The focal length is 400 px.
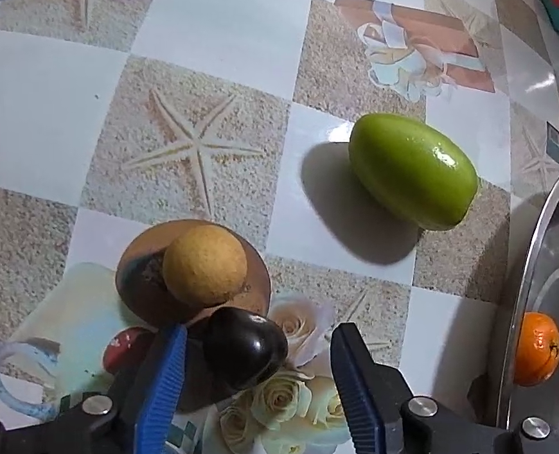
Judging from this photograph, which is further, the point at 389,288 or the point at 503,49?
the point at 503,49

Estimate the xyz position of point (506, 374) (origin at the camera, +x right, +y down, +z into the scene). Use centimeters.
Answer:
(9.5, 6.0, 13.6)

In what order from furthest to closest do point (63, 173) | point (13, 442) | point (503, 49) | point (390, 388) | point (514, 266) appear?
point (503, 49), point (514, 266), point (63, 173), point (390, 388), point (13, 442)

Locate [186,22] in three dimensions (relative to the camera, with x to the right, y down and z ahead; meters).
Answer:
(-0.037, -0.084, 0.143)

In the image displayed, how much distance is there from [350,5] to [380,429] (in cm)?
18.2

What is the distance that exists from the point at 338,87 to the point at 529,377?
0.534ft

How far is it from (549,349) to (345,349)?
4.86 inches

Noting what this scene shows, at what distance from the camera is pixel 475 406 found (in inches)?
6.62

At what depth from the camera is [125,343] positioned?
0.120 meters

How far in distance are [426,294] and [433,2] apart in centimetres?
16.8

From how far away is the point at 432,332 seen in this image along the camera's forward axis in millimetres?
163

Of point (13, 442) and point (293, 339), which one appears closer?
point (13, 442)

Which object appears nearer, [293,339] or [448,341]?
[293,339]

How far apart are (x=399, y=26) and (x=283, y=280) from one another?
0.474 ft

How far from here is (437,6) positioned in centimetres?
19.6

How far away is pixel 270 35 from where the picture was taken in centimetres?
15.5

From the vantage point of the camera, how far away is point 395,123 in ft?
0.441

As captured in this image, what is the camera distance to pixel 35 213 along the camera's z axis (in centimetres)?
11.5

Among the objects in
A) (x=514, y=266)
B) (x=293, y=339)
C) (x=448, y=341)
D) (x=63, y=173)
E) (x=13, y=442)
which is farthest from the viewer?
(x=514, y=266)

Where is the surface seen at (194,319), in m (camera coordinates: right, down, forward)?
(-0.029, 0.031, 0.129)

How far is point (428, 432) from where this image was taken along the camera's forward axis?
0.073 metres

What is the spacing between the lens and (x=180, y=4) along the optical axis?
14.3cm

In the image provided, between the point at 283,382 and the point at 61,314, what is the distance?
8.2 cm
